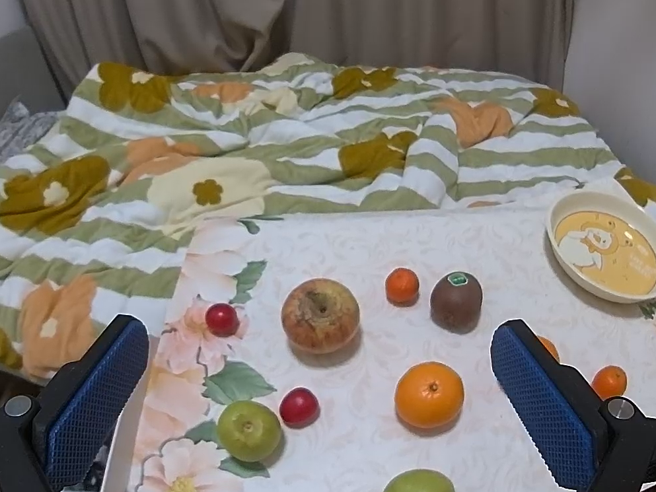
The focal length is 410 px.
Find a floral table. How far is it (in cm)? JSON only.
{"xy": [325, 249], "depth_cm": 49.0}
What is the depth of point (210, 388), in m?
0.35
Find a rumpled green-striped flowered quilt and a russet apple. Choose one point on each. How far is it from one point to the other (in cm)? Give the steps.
Rumpled green-striped flowered quilt: at (259, 156), depth ≈ 96.9 cm
Russet apple: at (320, 315), depth ≈ 35.1 cm
Offset in the image plane ≈ 25.9 cm
Depth offset = 96.9 - 35.1 = 61.8 cm
Straight-line distance = √(offset in the image plane² + depth offset²) = √(25.9² + 61.8²) = 67.0 cm
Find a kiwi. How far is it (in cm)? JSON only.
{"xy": [455, 302], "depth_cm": 37.2}
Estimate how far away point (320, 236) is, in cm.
50.9
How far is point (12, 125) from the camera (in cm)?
108.0
